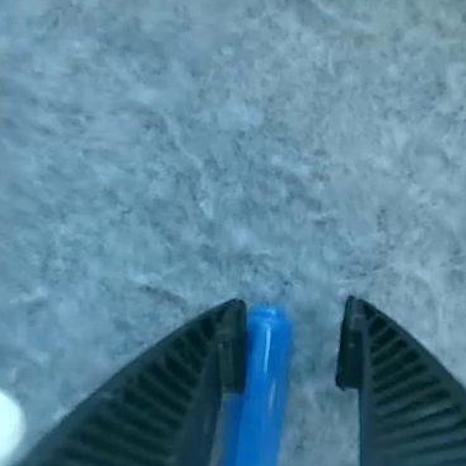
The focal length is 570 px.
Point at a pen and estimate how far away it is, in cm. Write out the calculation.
Position in the image: (256, 405)
Edges: (228, 405), (285, 412)
Apparent size = √((285 − 228)² + (412 − 405)²) = 57 px
True size ≈ 1.3 cm
Distance from the camera = focal length × true size ÷ apparent size = 570 × 1.3 ÷ 57 = 13.0 cm
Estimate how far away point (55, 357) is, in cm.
13.6
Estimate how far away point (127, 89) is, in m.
0.146
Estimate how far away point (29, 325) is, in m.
0.137
